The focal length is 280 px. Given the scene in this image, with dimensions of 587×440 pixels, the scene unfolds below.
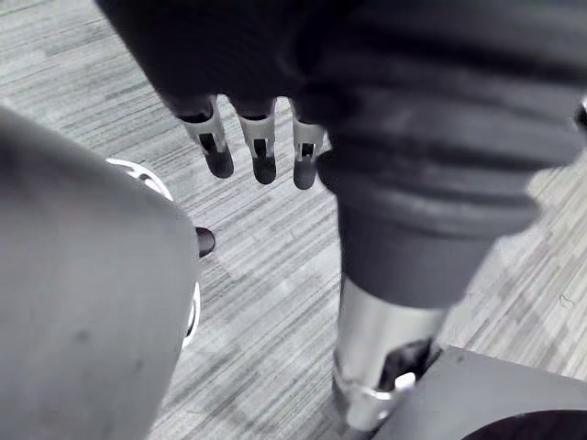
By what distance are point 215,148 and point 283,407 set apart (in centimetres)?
57.9

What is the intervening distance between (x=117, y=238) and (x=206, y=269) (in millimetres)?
477

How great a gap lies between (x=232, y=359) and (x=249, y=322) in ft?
0.250

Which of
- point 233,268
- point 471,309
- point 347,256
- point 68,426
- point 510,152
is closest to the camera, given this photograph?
point 510,152

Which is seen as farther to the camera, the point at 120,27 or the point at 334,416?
the point at 334,416

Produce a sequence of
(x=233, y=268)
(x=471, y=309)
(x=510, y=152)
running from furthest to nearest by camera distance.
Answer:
(x=471, y=309) > (x=233, y=268) > (x=510, y=152)

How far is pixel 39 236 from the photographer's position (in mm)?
85

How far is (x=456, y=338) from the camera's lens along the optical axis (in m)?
0.732

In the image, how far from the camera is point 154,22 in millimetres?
69

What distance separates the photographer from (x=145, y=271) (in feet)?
0.372

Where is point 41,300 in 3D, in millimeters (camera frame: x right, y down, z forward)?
(-77, 21, 83)

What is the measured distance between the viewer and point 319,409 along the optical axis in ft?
1.951

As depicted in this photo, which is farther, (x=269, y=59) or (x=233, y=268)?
(x=233, y=268)

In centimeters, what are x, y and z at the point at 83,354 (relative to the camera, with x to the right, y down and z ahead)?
(-7.1, 4.0, 9.1)

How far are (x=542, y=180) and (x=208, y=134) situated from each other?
3.849 feet

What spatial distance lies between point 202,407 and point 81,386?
0.532m

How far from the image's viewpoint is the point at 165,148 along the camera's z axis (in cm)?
56.3

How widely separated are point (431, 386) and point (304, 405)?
1.032 ft

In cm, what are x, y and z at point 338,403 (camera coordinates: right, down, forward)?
(1.3, 5.7, 9.2)

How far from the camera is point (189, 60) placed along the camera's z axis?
80mm

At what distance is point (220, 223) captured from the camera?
58.3cm

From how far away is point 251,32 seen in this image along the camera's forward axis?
0.062 m

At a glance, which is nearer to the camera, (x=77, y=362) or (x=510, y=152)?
(x=510, y=152)
